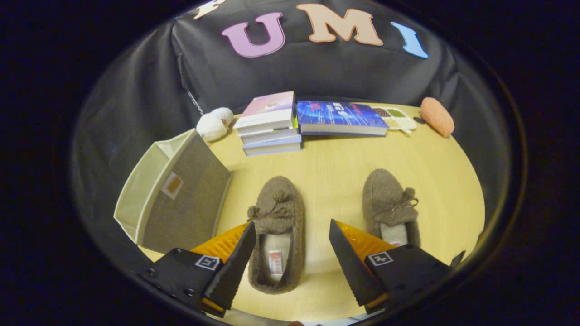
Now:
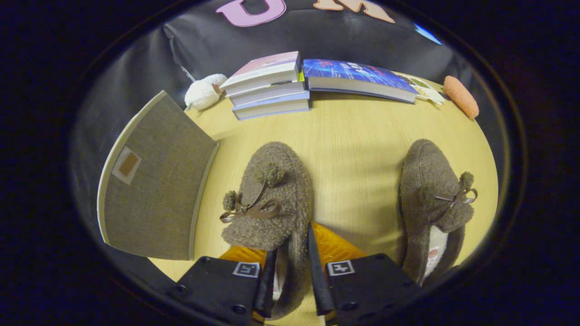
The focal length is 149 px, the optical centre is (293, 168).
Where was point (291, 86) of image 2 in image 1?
[288, 131]
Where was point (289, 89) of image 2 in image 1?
[286, 133]
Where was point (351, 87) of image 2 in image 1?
[332, 130]
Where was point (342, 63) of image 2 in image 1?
[328, 104]
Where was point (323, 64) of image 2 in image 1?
[313, 108]
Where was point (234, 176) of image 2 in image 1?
[246, 199]
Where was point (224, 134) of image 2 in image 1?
[236, 166]
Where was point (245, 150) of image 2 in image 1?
[254, 179]
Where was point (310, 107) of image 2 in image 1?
[301, 148]
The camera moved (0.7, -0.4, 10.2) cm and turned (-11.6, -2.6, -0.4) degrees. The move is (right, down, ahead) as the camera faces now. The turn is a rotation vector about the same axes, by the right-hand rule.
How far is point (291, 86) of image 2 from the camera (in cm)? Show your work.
Same point in image 1: (288, 131)
Lens distortion: too large to triangulate
Estimated depth ≈ 23.6 cm
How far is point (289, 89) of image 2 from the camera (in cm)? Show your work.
Same point in image 1: (286, 133)
Lens distortion: too large to triangulate
Estimated depth ≈ 24.1 cm
